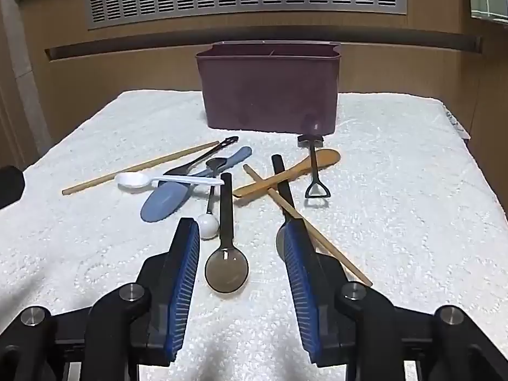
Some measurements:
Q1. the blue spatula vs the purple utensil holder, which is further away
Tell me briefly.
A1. Looks like the purple utensil holder.

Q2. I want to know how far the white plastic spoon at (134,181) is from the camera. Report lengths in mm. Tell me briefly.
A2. I'd estimate 358 millimetres.

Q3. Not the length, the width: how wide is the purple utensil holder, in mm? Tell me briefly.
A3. About 178 millimetres.

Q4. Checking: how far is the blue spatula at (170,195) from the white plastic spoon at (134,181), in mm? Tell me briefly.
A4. Somewhere around 62 millimetres.

